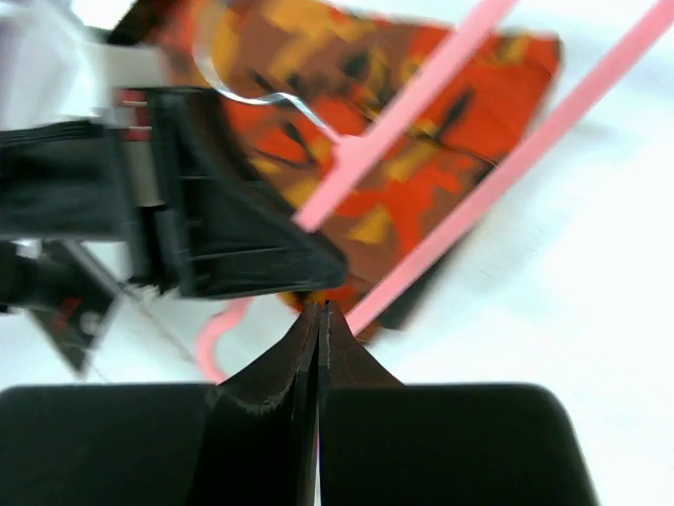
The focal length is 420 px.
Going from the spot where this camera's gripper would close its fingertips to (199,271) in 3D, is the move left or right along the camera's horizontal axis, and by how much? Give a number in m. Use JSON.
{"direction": "left", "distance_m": 0.063}

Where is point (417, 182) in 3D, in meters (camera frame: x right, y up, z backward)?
(0.057, 0.053, -0.303)

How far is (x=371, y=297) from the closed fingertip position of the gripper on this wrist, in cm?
8.6

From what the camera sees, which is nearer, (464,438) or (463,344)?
(464,438)

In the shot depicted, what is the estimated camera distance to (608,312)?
10.62 inches

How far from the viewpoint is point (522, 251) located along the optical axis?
0.987ft

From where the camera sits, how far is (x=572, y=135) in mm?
298

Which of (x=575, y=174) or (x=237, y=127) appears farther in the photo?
(x=237, y=127)

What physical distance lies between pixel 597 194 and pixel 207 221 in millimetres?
257

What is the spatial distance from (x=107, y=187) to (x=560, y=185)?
28.6 cm

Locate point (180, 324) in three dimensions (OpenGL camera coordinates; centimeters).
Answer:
(-17.1, -7.3, -44.7)

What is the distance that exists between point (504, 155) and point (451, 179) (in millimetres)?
38

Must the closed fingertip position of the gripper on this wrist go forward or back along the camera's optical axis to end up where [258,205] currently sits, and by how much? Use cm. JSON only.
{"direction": "forward", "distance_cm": 4.6}

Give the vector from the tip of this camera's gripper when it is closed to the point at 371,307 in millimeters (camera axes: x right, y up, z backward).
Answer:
(23, -9, -84)

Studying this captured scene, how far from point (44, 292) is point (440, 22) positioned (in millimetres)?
527

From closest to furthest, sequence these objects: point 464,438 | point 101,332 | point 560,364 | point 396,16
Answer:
point 464,438, point 560,364, point 396,16, point 101,332

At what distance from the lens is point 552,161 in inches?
11.88

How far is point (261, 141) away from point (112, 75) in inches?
8.94

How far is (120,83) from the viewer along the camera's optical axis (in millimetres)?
168

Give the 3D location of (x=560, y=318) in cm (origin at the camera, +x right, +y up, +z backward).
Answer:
(15.1, -4.3, -28.2)

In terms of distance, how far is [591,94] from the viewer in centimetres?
18.1

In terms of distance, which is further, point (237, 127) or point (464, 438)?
point (237, 127)

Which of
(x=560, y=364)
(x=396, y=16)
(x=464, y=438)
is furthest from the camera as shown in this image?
(x=396, y=16)

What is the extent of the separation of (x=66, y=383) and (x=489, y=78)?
1.905 feet

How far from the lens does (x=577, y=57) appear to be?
306 millimetres

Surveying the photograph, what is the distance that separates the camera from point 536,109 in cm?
28.1

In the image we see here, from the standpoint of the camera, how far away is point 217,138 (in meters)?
0.197
